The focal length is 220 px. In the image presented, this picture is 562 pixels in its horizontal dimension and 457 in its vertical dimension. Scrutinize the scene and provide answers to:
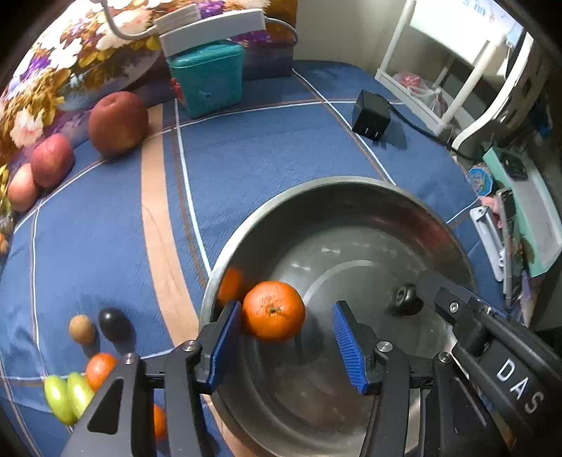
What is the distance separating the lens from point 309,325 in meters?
0.149

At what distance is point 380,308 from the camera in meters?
0.159

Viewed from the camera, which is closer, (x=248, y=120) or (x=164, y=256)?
(x=164, y=256)

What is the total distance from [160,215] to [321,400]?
19.6 cm

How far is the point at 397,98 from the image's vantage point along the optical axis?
0.980ft

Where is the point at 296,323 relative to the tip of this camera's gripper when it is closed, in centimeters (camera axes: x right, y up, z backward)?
(0.7, -1.0, 0.9)

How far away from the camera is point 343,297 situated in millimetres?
159

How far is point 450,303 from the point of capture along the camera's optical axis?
8.5cm

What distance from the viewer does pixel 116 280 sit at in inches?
5.38

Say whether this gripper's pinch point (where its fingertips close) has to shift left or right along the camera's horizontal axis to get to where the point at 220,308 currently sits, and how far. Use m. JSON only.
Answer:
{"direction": "left", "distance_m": 0.037}

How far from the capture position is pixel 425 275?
0.112 meters

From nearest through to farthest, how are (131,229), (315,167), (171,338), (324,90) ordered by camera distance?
(171,338) → (131,229) → (315,167) → (324,90)

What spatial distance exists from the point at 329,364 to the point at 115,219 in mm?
220

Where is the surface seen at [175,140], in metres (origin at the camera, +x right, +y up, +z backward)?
(-0.118, 0.116, -0.192)

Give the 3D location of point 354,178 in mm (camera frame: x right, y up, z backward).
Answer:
(56, 55, -160)

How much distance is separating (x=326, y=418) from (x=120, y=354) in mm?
168

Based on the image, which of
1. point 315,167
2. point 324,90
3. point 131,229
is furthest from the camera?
point 324,90

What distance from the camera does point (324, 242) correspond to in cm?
17.0

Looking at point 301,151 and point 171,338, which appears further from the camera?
point 301,151

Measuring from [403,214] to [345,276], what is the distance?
0.077 m

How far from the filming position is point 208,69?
157 millimetres

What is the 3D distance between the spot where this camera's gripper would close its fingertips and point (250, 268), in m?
0.032

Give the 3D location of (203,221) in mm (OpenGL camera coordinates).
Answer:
(-65, 20, -163)

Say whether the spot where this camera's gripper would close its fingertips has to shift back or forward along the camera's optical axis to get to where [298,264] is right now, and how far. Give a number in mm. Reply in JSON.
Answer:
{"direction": "forward", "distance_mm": 31}

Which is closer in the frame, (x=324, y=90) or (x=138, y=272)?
(x=138, y=272)

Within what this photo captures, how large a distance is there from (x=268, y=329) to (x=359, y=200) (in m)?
0.121

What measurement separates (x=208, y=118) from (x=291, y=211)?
0.545 ft
